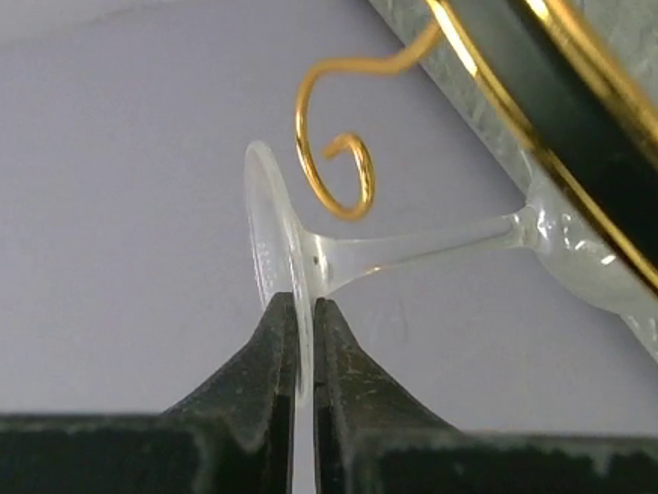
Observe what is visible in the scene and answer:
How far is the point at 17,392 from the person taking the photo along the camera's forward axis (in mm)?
376

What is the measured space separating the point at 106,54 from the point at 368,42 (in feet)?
0.82

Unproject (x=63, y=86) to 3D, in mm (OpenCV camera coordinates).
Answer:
(-226, -137, 490)

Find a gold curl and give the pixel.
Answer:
[365,176]

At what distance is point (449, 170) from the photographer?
1.726ft

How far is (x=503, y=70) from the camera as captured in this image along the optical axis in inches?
3.15

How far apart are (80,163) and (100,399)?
18.9 centimetres

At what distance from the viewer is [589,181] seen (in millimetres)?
78

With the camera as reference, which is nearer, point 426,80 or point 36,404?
point 36,404

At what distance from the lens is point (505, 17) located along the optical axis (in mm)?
77

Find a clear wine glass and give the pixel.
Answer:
(420,253)

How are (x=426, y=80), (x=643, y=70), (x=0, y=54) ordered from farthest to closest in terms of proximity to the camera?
(x=426, y=80), (x=0, y=54), (x=643, y=70)

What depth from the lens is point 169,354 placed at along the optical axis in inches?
15.96

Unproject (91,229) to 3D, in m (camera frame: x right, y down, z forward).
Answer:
(-0.179, -0.013, 0.436)

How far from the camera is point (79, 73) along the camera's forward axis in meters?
0.50

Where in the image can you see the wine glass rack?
(586, 107)

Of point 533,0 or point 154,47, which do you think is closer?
point 533,0

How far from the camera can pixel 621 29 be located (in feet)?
1.20

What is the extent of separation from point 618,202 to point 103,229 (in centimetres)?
41.6

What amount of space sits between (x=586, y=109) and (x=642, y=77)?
34.4cm
